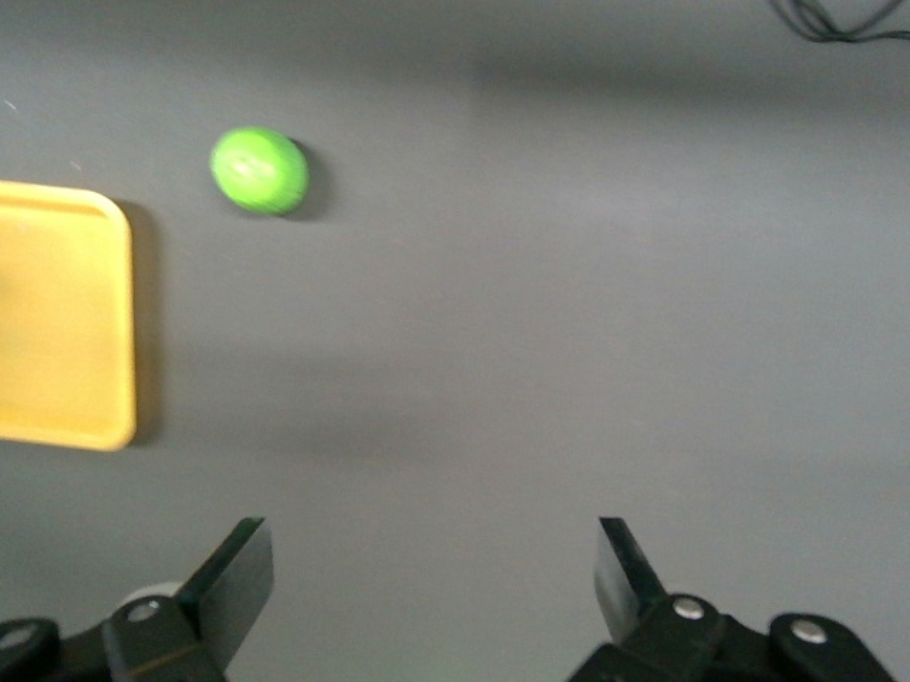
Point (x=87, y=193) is 0.020m above the table.
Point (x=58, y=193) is 0.019m above the table.
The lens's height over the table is 0.549m.
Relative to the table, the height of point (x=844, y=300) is 0.000m.
